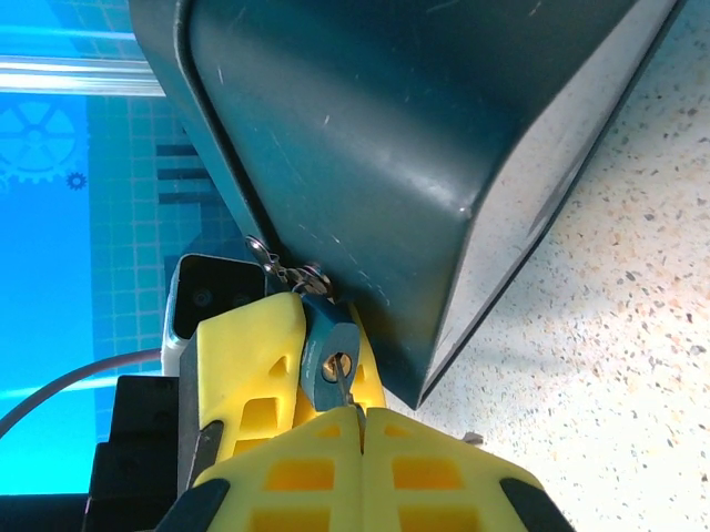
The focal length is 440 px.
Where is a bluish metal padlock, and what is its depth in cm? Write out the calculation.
Pixel: (331, 329)
Opposite edges: (302, 352), (358, 353)
Size in the image = √((358 − 302)² + (353 − 352)²) = 56 px
Physical size ≈ 1.5 cm
Distance = focal length × physical size / size in the image = 440 × 1.5 / 56 = 11.8 cm
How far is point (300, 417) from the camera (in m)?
0.121
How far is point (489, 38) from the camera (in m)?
0.062
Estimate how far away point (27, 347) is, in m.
0.656
